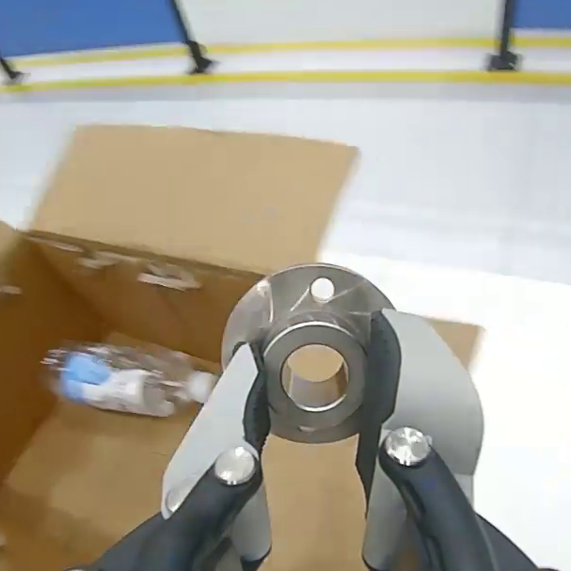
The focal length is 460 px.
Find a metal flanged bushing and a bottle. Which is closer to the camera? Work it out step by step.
Metal flanged bushing: at (303, 307), depth: about 14.7 cm
Bottle: at (152, 379), depth: about 42.9 cm
Depths: 14.7 < 42.9
Closer: metal flanged bushing
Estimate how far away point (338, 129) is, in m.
1.802
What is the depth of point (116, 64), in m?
2.317
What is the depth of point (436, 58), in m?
1.919
